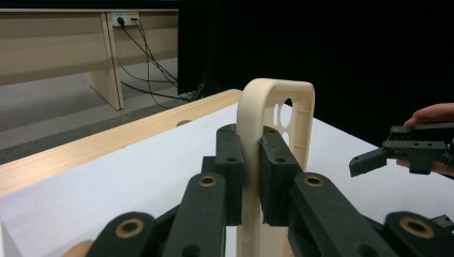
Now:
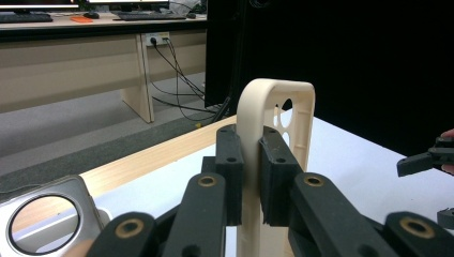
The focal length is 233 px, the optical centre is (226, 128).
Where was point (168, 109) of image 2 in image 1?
[139, 96]
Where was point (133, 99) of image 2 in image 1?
[100, 84]
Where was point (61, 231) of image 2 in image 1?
out of view
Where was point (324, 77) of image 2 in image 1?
[297, 64]
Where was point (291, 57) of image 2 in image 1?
[265, 43]
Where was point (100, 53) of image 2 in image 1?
[58, 31]
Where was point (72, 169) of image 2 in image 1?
hidden
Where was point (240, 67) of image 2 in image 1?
[213, 53]
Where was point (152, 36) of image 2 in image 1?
[119, 16]
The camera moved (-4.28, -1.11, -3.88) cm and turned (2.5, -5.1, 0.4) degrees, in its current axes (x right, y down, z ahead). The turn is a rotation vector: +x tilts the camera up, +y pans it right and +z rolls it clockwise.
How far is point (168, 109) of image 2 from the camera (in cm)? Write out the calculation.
Same point in image 1: (139, 96)
Lens distortion: small
Without the rotation = (139, 96) rotated by (-2.5, 5.1, -0.4) degrees = (162, 108)
Parallax in x = 162 − 168 = -6 px, too small to triangulate
Depth by eye ≈ 207.3 cm
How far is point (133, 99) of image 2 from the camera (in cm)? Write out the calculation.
Same point in image 1: (100, 84)
Lens distortion: small
Without the rotation = (100, 84) rotated by (-2.5, 5.1, -0.4) degrees = (126, 97)
Parallax in x = 126 − 133 = -7 px, too small to triangulate
Depth by eye ≈ 192.2 cm
